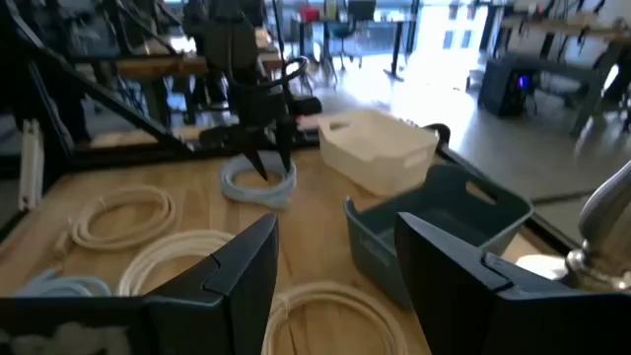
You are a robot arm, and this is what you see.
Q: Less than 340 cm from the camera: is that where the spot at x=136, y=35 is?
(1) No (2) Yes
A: 2
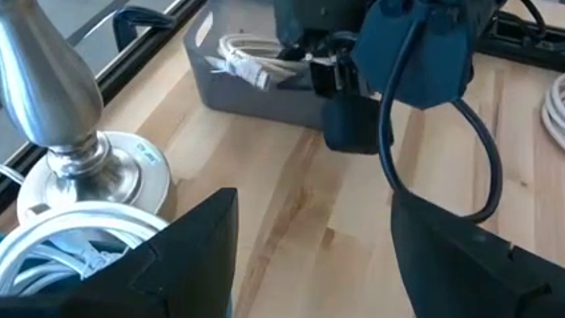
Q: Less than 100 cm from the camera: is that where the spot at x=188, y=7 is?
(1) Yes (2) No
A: 1
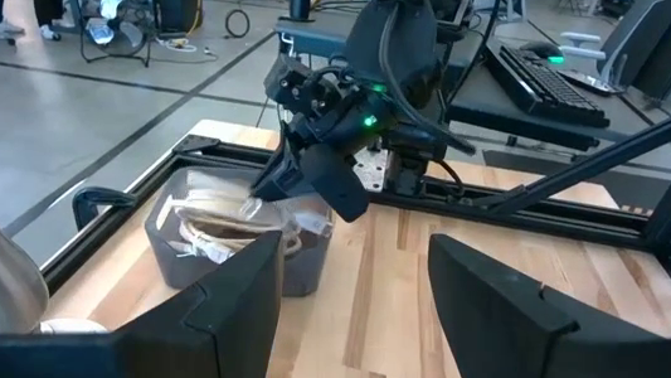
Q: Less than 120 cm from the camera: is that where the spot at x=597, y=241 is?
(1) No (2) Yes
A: 2
